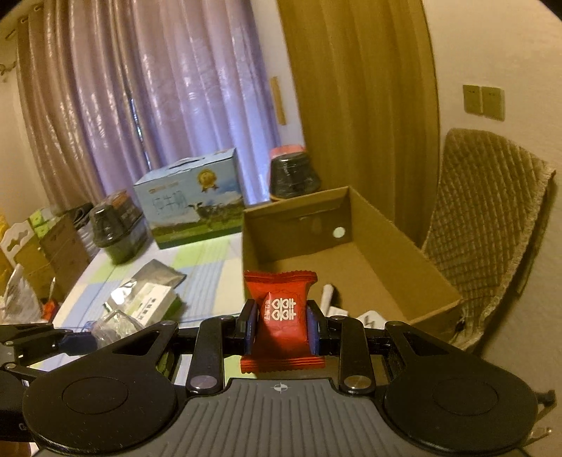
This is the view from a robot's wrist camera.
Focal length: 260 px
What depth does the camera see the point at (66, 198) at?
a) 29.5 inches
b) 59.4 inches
b)
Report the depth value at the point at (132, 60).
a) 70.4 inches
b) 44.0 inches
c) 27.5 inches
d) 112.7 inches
b)
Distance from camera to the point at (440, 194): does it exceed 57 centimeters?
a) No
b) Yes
b)
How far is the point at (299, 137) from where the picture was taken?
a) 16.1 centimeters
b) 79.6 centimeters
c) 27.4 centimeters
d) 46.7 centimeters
b)
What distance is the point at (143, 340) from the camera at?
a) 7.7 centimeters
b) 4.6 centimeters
a)
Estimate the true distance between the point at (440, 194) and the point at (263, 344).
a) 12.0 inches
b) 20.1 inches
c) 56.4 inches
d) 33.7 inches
d)
